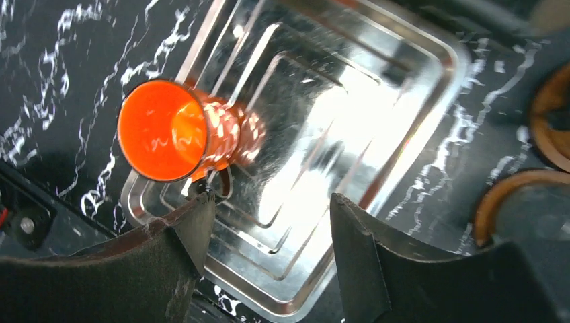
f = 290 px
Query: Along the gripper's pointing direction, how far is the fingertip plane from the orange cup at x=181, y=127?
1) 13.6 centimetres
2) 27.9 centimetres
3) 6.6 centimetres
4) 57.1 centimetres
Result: 1) 13.6 centimetres
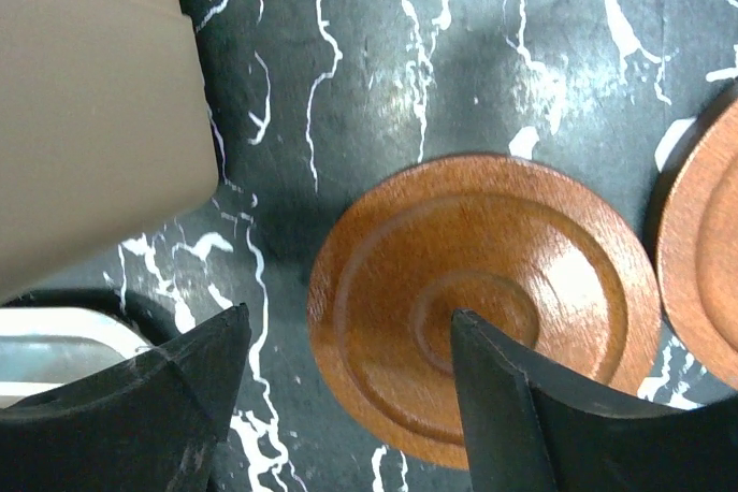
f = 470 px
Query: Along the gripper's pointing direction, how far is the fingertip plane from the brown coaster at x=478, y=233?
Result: 1.4 centimetres
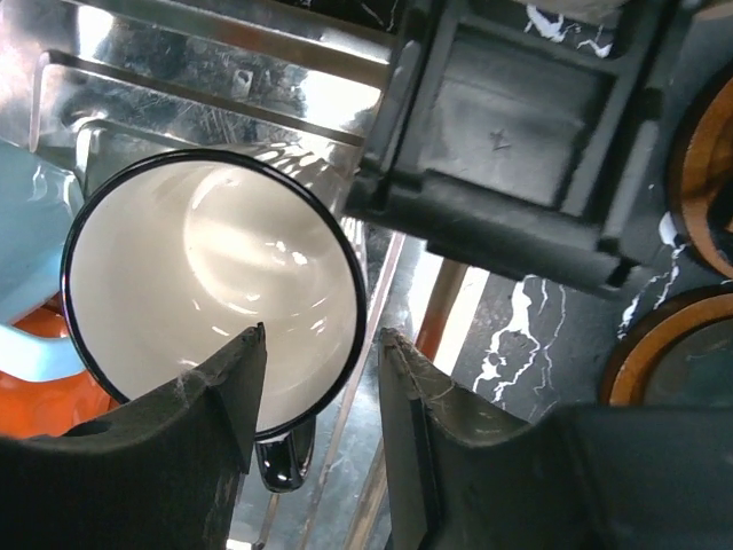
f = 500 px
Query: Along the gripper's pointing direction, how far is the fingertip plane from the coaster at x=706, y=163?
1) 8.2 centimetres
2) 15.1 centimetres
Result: 1) 8.2 centimetres
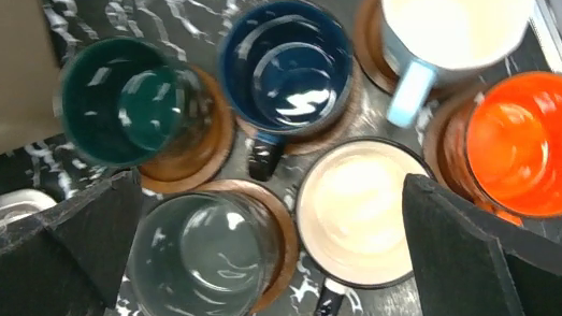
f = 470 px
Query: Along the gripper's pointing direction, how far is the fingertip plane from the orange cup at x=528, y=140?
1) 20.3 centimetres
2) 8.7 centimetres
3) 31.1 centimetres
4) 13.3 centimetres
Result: 4) 13.3 centimetres
